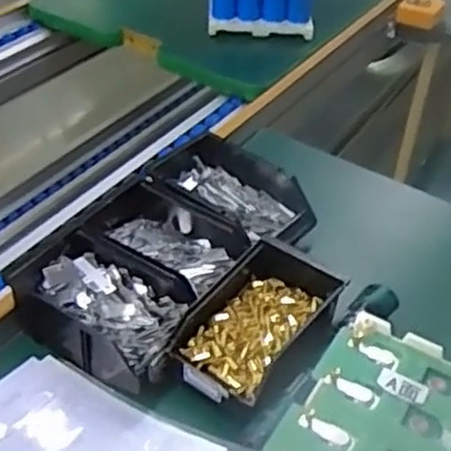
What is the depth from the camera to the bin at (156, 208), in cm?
77.7
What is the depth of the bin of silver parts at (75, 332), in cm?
71.7
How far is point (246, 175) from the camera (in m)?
0.83
